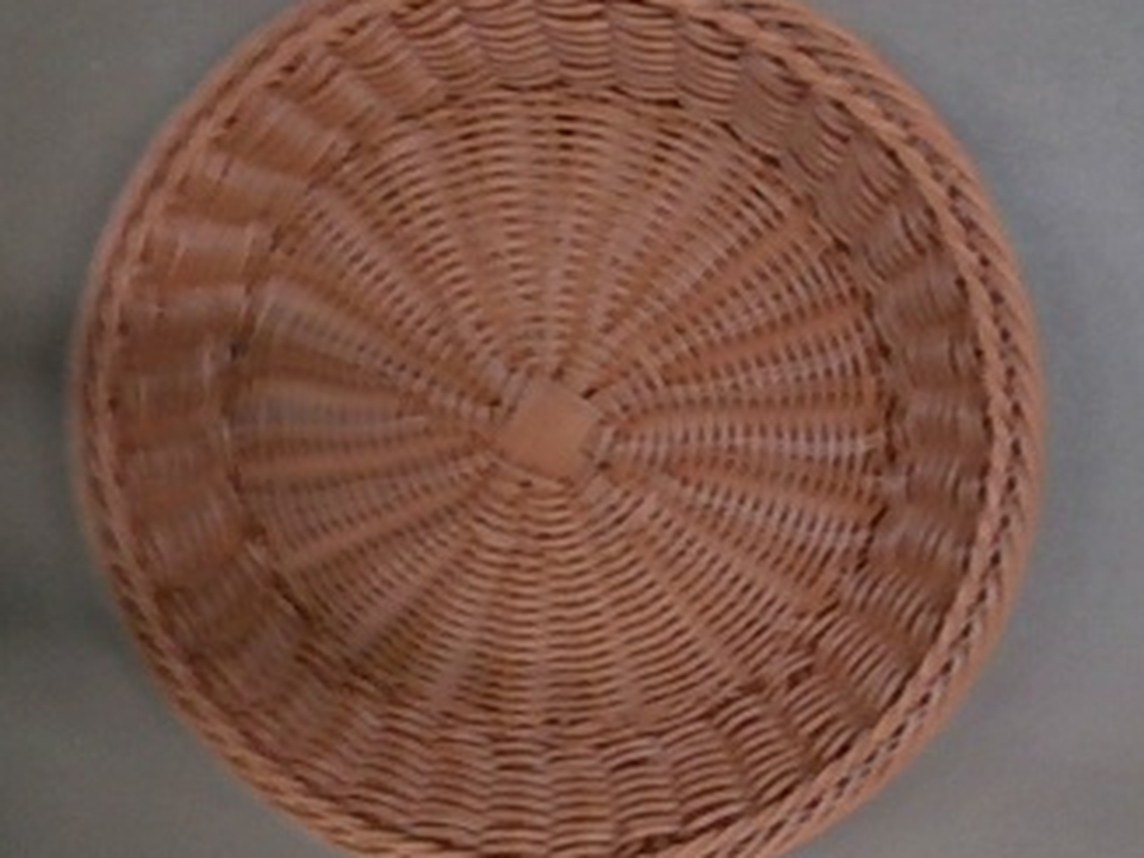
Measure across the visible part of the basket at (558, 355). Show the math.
True size ≈ 29.0 cm
Opposite edges: (78, 420), (1037, 420)
Size in the image = 1037 - 78 = 959 px
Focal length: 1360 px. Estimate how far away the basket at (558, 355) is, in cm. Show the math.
Distance = focal length * true size / size in the image = 1360 * 29.0 / 959 = 41.1 cm
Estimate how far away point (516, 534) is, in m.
0.46
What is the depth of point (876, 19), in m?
0.43
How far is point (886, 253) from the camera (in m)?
0.41
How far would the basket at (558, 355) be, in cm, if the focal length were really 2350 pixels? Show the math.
Distance = focal length * true size / size in the image = 2350 * 29.0 / 959 = 71.1 cm
